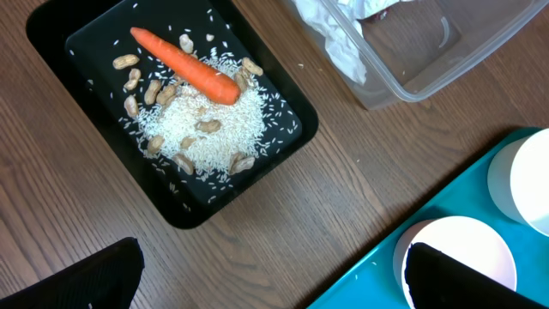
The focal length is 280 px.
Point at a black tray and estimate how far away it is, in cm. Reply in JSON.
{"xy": [60, 18], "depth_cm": 29.4}
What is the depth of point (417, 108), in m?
0.337
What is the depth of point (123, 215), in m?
0.308
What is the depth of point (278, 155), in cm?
32.0
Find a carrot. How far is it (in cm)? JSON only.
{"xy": [214, 84], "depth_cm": 28.7}
